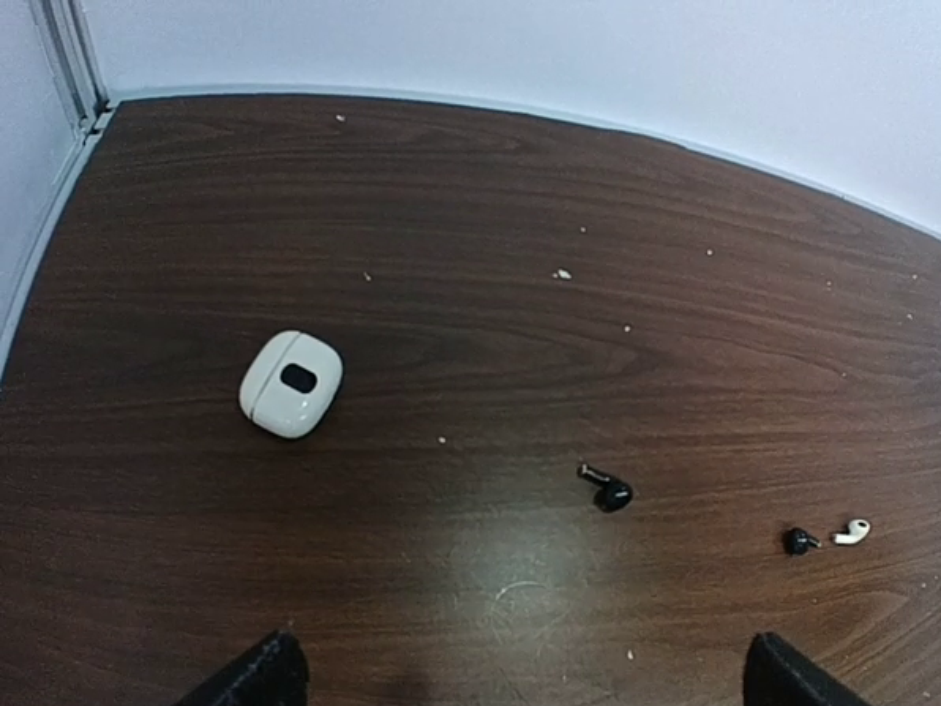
The left-right offset of the black earbud @ (616, 493) with respect to the end effector is 0.050 m to the right.
The approach-axis offset between the TCP and the white charging case @ (289, 387) is 0.157 m.
The fingertips would draw even with the white earbud @ (858, 528) after a forward move of 0.190 m.
Along the tool axis, the black earbud @ (616, 493) sits beyond the tool tip by 0.171 m.
